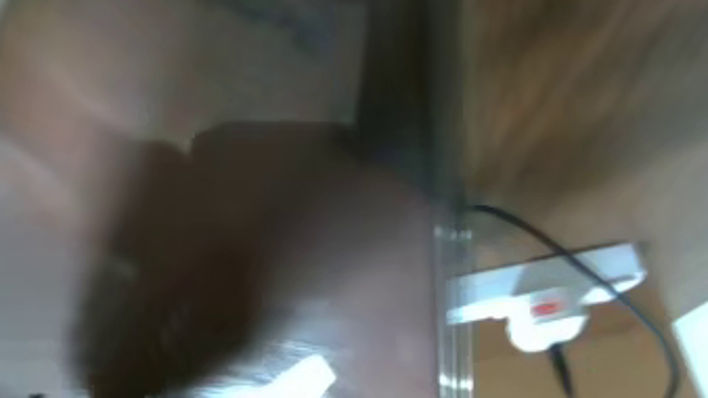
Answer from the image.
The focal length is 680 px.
the spot at x=627, y=214 z distance from camera (metres) = 0.456
range the spot at x=470, y=181 to the spot at x=558, y=156 (metres) = 0.045
lens-to-spot at x=686, y=5 distance (metres) = 0.245
